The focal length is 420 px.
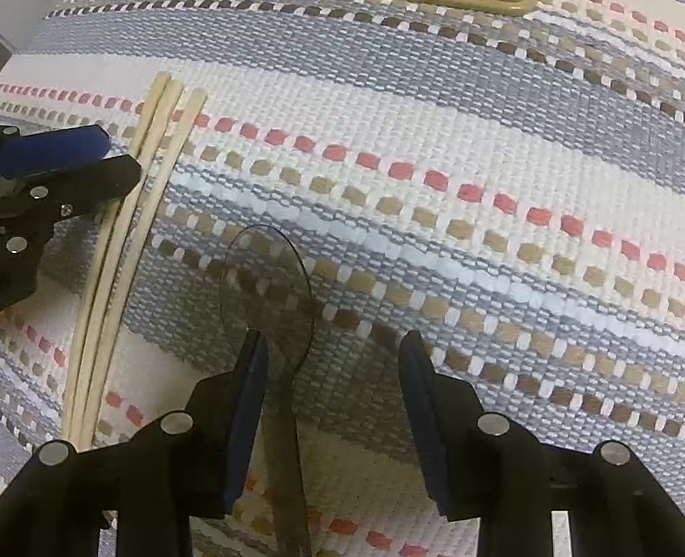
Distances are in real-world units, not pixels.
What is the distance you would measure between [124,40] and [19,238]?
0.159 metres

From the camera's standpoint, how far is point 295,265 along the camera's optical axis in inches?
5.86

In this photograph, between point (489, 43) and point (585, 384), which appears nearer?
point (585, 384)

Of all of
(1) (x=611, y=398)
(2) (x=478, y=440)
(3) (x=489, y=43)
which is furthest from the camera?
(3) (x=489, y=43)

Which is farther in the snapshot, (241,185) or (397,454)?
(241,185)

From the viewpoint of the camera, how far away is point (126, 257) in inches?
6.39

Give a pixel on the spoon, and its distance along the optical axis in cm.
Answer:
(270, 292), 14.9 cm

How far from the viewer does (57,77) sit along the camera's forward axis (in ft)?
0.658

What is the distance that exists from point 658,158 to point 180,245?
0.653ft

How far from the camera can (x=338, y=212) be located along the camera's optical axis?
0.149m

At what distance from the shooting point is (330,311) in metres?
0.144

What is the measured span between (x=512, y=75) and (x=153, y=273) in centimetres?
16.8

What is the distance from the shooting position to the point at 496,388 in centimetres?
13.0

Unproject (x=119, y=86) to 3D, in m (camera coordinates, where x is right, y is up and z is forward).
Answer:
(-0.120, 0.100, 0.184)

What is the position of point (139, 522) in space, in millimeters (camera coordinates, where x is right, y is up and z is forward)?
(-31, -39, 53)

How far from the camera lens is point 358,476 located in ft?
0.434

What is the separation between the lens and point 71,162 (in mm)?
159

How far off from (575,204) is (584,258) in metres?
0.020
